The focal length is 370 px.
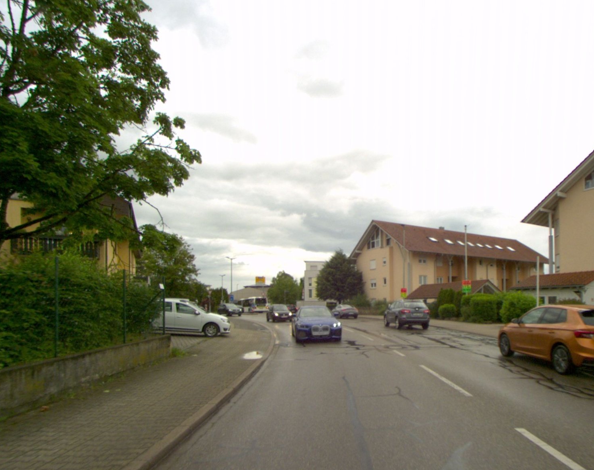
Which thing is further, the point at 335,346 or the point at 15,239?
the point at 335,346

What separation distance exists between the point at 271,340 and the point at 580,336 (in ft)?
39.5

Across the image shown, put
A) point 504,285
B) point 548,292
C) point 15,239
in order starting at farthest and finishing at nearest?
point 504,285
point 548,292
point 15,239

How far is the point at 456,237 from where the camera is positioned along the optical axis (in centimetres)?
5368

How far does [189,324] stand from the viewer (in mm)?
15598

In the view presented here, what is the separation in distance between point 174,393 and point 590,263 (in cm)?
2905

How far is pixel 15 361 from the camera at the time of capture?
573 centimetres

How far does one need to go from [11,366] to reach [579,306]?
930 inches

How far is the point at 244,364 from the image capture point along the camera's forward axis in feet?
31.7

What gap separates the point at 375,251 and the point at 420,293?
16.0m

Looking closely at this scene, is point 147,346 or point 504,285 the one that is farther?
point 504,285

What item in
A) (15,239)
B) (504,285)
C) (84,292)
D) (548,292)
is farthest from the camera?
(504,285)

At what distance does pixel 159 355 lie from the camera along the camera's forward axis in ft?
30.6

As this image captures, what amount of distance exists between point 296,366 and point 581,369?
6.47m

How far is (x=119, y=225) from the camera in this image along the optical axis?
12.0 metres

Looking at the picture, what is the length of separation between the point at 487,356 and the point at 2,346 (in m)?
11.0

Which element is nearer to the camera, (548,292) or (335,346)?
(335,346)

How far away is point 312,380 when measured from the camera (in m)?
7.51

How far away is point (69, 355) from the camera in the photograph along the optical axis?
6716 mm

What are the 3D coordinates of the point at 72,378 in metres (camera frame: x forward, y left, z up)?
(6.09, 3.58, -2.34)

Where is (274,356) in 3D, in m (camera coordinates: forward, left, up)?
(11.19, 0.66, -3.82)

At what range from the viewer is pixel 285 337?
17.2 m

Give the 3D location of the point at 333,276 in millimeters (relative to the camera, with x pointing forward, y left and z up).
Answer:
(51686, -5379, -5902)
